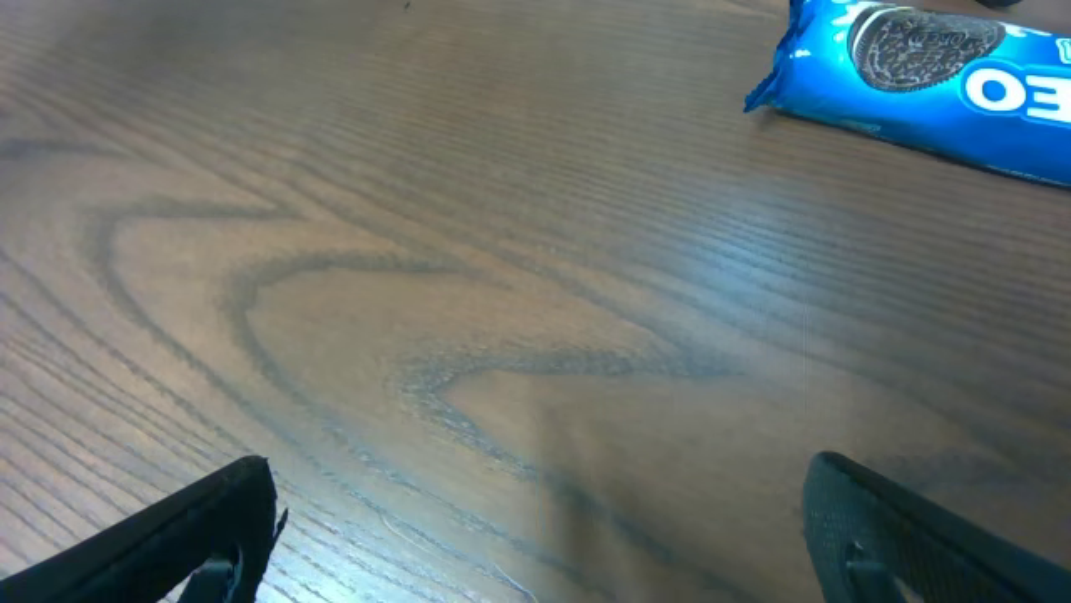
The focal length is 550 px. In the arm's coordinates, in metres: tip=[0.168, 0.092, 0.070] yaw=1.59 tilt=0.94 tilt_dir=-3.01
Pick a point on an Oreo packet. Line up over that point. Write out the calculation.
Oreo packet: pixel (946, 82)
Going straight down, the gripper lands at: (571, 542)
Offset right in the image ≈ 0.136 m
Offset up in the image ≈ 0.140 m
Image right, in the arm's axes = (cos(yaw), sin(yaw)) = (cos(1.59), sin(1.59)) = (-0.019, 1.000)
Image up, in the arm's axes = (-sin(yaw), cos(yaw)) = (-1.000, -0.019)
Move = offset right × image right + offset up × image up = 0.136 × (-0.019, 1.000) + 0.140 × (-1.000, -0.019) = (-0.143, 0.133) m
Target = tip + move = (0.168, 0.092) + (-0.143, 0.133) = (0.025, 0.225) m
Distance to move = √((-0.143)² + 0.133²) = 0.195 m
Already lined up (within 0.02 m)? 0.195 ≥ 0.02, so no
